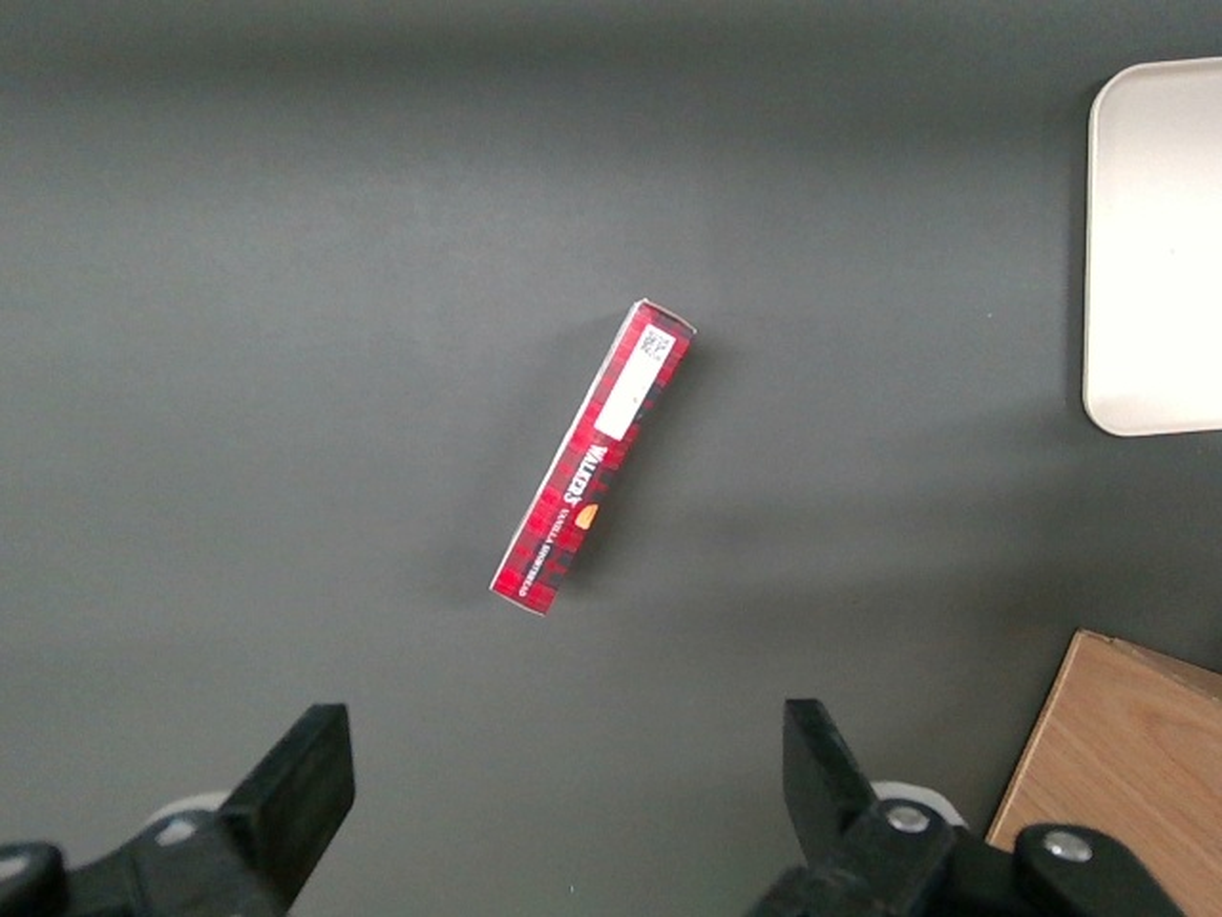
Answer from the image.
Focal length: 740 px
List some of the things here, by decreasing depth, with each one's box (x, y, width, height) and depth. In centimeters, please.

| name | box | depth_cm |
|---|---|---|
| white tray | [1085, 57, 137, 379] | 55.2 |
| wooden block | [987, 630, 235, 287] | 51.7 |
| red plaid box | [491, 300, 204, 315] | 45.8 |

